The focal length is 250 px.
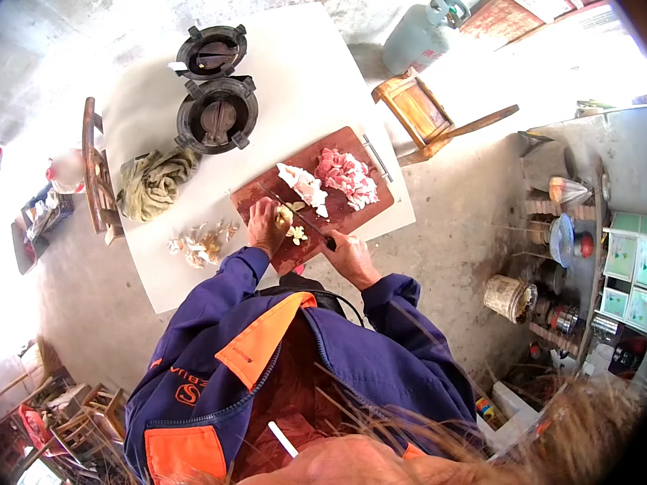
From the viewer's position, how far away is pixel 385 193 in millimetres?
631

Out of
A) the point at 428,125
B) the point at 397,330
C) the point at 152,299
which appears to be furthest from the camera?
the point at 428,125

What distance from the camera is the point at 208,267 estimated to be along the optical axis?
587 mm

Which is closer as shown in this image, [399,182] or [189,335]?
[189,335]

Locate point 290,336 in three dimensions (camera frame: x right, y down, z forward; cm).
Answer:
(-4.0, 11.9, 29.8)

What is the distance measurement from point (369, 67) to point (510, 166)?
1.341 m

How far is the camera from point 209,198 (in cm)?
57.6

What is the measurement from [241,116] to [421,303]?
1424 mm

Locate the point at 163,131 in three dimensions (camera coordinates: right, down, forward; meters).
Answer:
(-0.432, -0.303, 0.527)

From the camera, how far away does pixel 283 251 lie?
1.982 ft

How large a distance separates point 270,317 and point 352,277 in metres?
0.264

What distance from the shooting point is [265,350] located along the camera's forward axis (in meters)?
0.200

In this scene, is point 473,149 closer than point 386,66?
No

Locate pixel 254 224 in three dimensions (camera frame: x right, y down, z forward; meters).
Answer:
(-0.149, -0.039, 0.526)

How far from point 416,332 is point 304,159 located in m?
0.456

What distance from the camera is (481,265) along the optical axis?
1.571 metres

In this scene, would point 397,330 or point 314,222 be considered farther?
point 314,222

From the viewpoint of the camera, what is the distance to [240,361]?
0.597 ft

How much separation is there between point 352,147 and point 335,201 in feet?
0.476

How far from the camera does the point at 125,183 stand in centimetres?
47.8

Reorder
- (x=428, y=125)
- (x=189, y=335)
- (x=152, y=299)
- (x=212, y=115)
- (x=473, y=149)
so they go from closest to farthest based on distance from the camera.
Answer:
(x=189, y=335) < (x=212, y=115) < (x=152, y=299) < (x=428, y=125) < (x=473, y=149)

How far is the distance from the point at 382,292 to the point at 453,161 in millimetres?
1401

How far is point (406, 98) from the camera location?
0.980 metres
